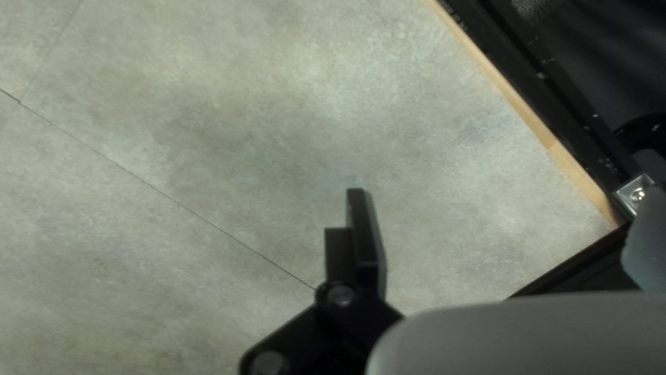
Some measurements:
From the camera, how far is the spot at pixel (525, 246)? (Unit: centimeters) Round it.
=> 29 centimeters.
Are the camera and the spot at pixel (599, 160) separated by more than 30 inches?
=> Nope.
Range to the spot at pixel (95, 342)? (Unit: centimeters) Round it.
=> 33 centimeters.
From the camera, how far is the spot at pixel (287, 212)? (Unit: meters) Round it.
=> 0.27 meters.
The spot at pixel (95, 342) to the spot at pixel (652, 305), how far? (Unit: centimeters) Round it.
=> 35 centimeters.
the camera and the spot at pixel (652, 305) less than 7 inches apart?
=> Yep.
